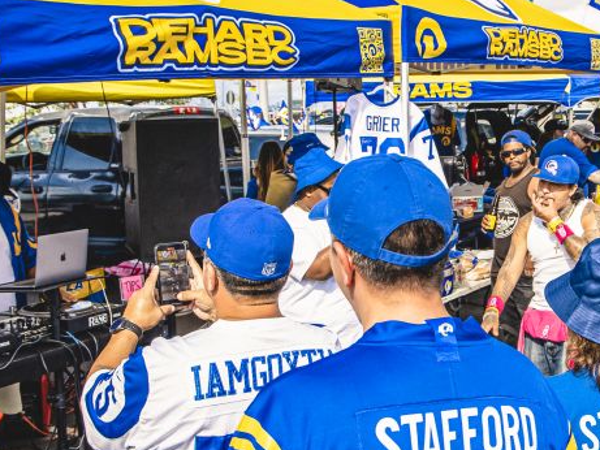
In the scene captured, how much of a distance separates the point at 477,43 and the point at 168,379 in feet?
13.4

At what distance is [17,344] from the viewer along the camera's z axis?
474 centimetres

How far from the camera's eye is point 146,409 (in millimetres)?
2341

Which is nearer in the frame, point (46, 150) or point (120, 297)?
point (120, 297)

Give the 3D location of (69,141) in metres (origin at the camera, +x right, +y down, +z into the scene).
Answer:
(-2.93, -1.11, 12.63)

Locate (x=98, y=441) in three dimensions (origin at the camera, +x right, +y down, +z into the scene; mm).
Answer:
(-496, 554, 2408)

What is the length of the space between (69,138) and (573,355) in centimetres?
1128

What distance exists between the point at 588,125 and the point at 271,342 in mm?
14962

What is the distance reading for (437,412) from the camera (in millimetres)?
1461

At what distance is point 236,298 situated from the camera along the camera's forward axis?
2.46m

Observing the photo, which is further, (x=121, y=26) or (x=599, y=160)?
(x=599, y=160)

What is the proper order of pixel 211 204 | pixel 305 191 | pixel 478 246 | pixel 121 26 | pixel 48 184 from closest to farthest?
pixel 121 26
pixel 305 191
pixel 211 204
pixel 478 246
pixel 48 184

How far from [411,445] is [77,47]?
3104 mm

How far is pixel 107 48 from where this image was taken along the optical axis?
13.7 feet

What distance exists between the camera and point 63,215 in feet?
35.0

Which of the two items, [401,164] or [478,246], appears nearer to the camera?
[401,164]

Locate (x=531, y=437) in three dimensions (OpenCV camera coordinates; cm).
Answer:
(41, 38, 152)

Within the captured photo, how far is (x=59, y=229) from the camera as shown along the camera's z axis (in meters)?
10.3

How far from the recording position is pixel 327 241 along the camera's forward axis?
4.31 m

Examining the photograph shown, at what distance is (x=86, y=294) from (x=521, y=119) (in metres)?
18.8

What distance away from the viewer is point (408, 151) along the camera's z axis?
18.0 feet

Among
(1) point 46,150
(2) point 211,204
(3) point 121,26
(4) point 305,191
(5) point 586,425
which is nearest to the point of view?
(5) point 586,425

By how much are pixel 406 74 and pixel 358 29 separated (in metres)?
0.46
